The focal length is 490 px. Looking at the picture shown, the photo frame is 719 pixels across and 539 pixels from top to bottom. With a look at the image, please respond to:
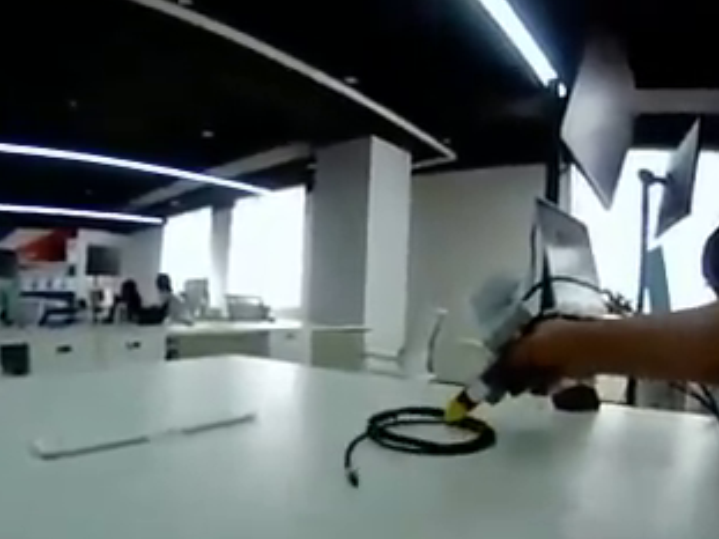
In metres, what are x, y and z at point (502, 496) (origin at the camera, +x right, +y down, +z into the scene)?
(0.114, 0.180, 0.350)

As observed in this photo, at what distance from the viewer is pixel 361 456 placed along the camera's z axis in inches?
18.15

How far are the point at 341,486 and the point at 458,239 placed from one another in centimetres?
538.0

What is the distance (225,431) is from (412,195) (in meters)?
5.657

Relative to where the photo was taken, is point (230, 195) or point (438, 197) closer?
point (438, 197)

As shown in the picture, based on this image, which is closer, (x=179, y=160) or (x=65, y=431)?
(x=65, y=431)

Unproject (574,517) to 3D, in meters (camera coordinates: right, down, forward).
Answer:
(0.158, 0.178, 0.300)

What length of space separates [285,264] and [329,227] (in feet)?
5.202

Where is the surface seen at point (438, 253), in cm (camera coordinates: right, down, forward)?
(91.7, -20.0, 572.2)

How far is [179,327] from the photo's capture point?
309.3 centimetres

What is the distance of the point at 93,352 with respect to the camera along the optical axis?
2171mm

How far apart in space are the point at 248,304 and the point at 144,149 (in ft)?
7.234

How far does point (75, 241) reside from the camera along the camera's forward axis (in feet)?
20.645

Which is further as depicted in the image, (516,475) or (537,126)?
(537,126)

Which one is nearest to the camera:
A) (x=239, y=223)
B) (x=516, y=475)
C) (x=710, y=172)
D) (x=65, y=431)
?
(x=516, y=475)

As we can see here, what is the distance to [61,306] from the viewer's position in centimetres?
582.4

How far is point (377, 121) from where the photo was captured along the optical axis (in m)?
4.703

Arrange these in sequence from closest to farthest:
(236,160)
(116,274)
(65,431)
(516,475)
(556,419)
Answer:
(516,475)
(65,431)
(556,419)
(116,274)
(236,160)

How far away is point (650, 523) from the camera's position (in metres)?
0.274

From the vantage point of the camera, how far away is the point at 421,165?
5.816 m

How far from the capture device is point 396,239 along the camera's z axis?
4979mm

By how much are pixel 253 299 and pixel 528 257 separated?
293.4cm

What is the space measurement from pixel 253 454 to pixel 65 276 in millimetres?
7005
